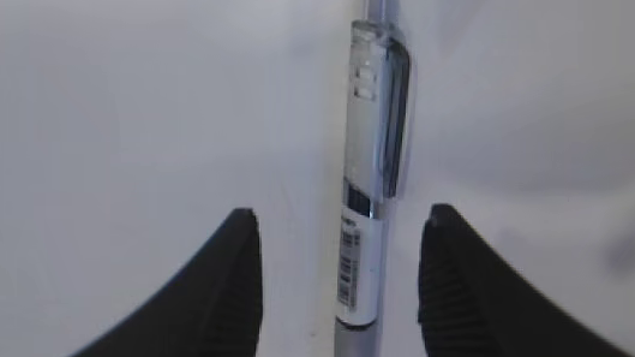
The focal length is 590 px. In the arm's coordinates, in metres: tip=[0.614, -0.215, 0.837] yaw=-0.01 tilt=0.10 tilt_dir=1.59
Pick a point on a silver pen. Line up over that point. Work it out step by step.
Silver pen: at (379, 61)
Spot straight below the gripper: (335, 140)
Gap right in the picture ≈ 0.011 m
Gap up in the picture ≈ 0.024 m
Picture right, in the arm's axes = (cos(yaw), sin(yaw)) = (cos(-0.01), sin(-0.01)) = (1.000, -0.010)
Picture up, in the arm's axes = (-sin(yaw), cos(yaw)) = (0.010, 1.000)
Move = gap right × picture right + gap up × picture up = 0.011 × (1.000, -0.010) + 0.024 × (0.010, 1.000) = (0.011, 0.024) m
New position = tip + move = (0.614, -0.215) + (0.011, 0.024) = (0.625, -0.191) m
Distance to move = √(0.011² + 0.024²) = 0.026 m
Already lined up (within 0.02 m)? 0.026 ≥ 0.02, so no
